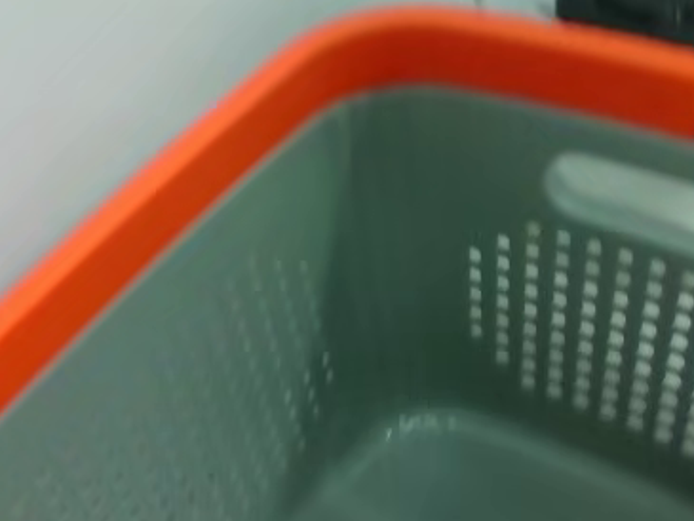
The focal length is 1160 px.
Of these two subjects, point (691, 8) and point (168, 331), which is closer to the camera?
point (168, 331)

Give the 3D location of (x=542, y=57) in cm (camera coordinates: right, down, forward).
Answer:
(5.6, -5.8, 33.4)

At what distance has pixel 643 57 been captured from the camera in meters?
0.321

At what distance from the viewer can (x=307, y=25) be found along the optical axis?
1.340 ft

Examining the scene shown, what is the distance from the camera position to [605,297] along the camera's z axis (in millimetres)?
390

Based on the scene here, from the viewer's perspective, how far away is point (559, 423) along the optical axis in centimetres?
44.7

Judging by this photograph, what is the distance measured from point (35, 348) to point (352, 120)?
0.125 metres

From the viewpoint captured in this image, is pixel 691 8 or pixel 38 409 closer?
pixel 38 409

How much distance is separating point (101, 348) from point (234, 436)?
89 mm

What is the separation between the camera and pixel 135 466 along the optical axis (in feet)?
1.157

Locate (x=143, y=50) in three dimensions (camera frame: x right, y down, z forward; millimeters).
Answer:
(-61, -63, 340)

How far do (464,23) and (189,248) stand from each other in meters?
0.104

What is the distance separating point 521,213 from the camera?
380 millimetres

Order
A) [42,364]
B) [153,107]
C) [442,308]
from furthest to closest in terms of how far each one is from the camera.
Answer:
[442,308] > [153,107] > [42,364]

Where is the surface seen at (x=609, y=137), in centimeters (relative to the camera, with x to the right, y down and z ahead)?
(7.6, -3.6, 34.1)

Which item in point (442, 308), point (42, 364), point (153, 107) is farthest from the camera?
point (442, 308)

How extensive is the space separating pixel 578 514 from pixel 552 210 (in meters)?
0.131

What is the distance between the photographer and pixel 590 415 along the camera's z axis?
43.5cm

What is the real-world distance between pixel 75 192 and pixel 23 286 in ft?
0.181

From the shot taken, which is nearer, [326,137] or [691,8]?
[326,137]

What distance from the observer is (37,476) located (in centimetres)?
31.5

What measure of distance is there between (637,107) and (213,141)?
0.390 feet

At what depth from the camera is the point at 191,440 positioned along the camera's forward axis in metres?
0.372
